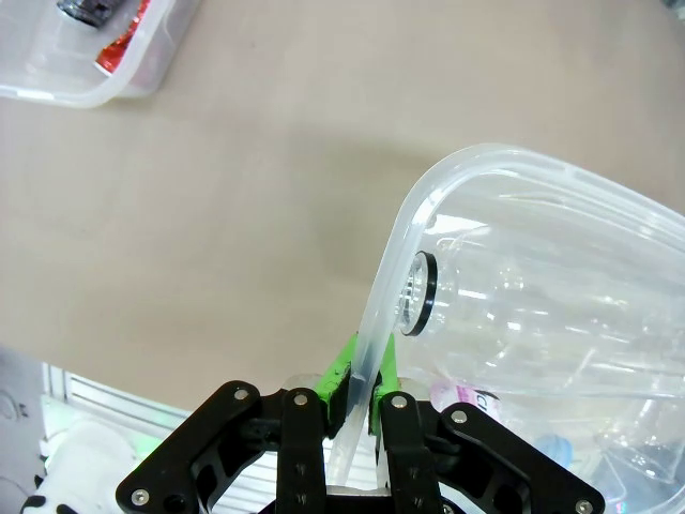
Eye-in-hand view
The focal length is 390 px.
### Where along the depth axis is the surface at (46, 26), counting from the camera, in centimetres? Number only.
24.6

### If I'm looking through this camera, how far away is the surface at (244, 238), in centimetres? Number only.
31.2

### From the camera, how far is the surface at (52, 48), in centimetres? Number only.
25.4

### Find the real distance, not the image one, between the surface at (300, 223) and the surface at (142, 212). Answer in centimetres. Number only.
13.7

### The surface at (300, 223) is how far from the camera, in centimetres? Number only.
31.3

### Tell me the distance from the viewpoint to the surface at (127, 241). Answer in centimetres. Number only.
30.4

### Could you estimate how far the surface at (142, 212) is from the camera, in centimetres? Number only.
30.0

